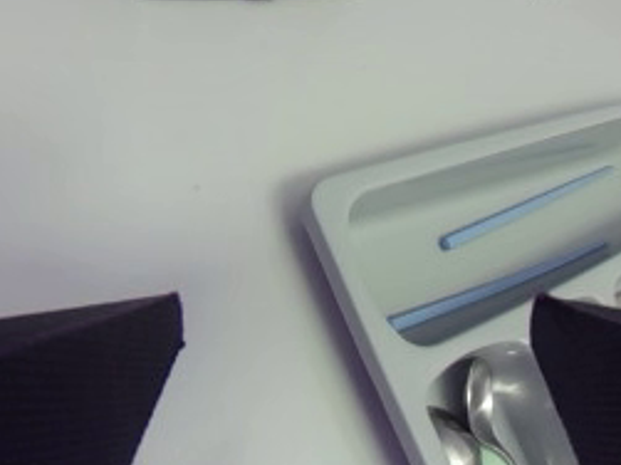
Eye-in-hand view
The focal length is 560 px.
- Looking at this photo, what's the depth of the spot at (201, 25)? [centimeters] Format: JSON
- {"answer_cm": 29.0}
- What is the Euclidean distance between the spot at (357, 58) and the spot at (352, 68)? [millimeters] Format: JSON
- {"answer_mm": 10}
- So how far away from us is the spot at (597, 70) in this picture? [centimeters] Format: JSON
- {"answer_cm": 41.9}
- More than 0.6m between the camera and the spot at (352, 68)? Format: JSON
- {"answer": false}
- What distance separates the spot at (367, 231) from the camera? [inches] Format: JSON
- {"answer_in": 10.6}
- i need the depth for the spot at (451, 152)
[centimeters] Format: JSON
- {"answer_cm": 26.0}
